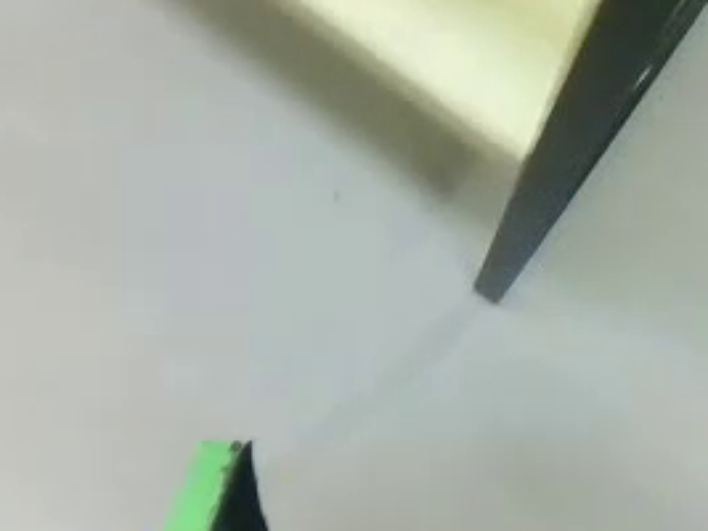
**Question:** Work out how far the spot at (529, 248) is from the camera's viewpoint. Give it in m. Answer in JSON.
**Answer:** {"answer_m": 0.268}

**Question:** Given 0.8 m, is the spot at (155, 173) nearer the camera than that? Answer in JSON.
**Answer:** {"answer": true}

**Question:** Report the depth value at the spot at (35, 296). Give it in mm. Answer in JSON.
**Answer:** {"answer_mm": 368}

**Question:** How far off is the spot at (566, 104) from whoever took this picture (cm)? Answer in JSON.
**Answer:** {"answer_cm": 15.0}

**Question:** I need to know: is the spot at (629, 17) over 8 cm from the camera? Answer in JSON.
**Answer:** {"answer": true}

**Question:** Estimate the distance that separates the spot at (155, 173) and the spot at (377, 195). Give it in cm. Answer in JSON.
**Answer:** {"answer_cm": 8.9}

